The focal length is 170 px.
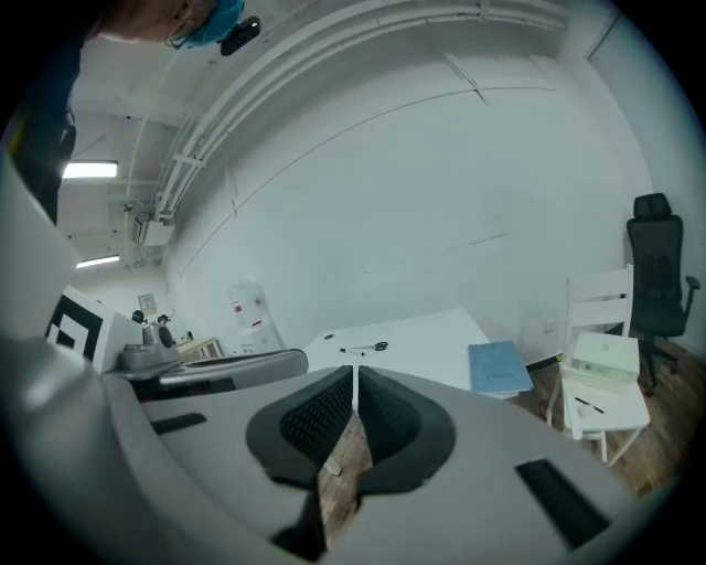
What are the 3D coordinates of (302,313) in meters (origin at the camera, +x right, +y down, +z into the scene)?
(-0.469, 0.283, 1.464)

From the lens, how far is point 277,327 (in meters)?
1.633

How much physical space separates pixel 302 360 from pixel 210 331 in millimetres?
3513

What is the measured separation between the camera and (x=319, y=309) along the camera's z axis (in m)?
1.386

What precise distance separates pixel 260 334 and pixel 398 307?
132.9 centimetres

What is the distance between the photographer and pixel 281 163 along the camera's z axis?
1.254 m

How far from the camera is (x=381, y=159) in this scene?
0.986 metres

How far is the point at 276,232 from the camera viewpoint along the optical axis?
140.4 cm

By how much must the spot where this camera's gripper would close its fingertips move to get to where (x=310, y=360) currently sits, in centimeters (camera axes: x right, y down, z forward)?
(-20.8, 32.7, 65.5)

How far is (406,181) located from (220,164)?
234.9 centimetres

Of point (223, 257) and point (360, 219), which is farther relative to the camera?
point (223, 257)

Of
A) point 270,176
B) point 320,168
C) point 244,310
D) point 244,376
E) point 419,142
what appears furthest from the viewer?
point 244,310

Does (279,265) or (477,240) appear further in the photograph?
(279,265)

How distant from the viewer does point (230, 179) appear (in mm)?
1521

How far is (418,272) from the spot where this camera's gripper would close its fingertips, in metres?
1.043

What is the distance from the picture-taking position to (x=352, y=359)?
675 mm

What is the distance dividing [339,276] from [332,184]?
2.298 ft

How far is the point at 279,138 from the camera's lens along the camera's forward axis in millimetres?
1210

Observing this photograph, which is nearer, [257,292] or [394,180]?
[394,180]

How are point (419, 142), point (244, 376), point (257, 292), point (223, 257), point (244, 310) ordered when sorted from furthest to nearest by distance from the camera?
point (223, 257)
point (257, 292)
point (244, 310)
point (419, 142)
point (244, 376)

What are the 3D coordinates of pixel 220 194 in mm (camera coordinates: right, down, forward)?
(-1704, -1120, 1627)

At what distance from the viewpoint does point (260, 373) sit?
0.095 meters

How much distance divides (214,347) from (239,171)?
2.788 metres

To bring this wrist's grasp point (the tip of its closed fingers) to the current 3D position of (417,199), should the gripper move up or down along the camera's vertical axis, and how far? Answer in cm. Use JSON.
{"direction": "up", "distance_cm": 59.1}

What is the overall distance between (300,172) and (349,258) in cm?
85.3

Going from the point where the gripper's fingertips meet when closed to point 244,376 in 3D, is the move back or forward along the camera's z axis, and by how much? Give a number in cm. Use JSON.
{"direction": "back", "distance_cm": 2.0}

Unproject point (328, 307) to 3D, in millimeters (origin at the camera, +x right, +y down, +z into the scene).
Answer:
(-216, 201, 1350)
